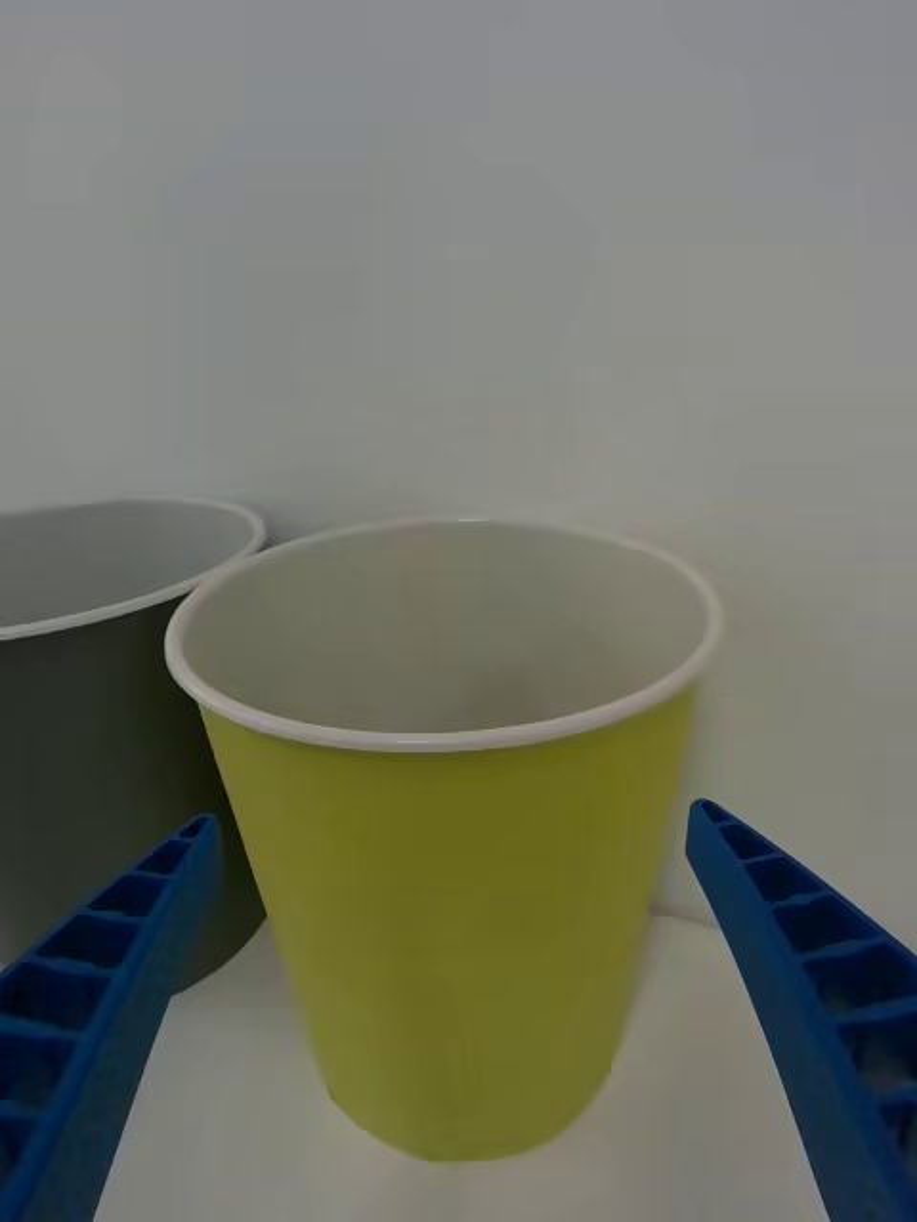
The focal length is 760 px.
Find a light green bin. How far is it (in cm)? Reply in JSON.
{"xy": [459, 896], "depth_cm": 23.6}
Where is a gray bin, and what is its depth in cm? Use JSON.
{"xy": [96, 745], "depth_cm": 31.4}
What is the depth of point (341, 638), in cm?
38.5
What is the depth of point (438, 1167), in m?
0.313
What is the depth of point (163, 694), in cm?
32.4
